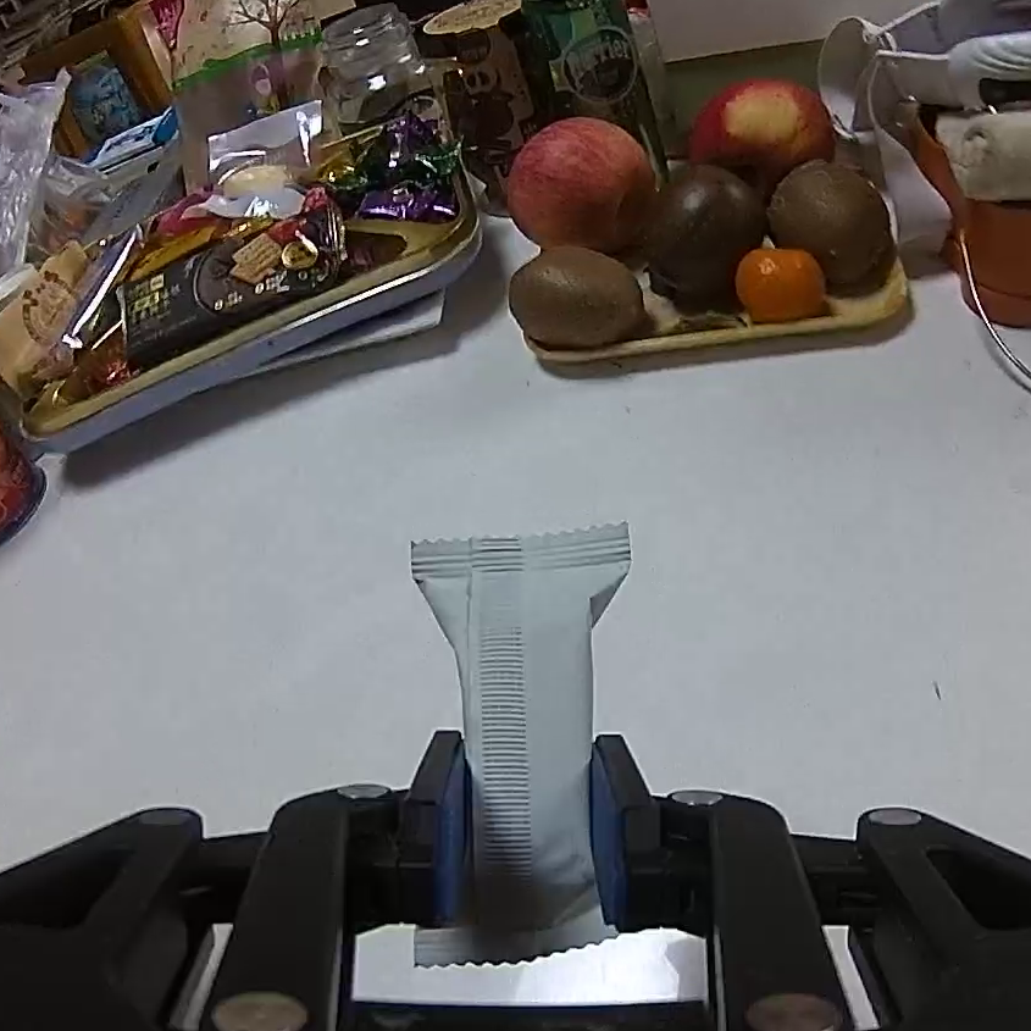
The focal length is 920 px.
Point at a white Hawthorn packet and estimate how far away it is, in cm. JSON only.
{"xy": [521, 607], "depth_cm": 14.7}
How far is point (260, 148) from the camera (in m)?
0.513
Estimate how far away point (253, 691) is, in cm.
36.2
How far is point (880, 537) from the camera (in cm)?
32.0
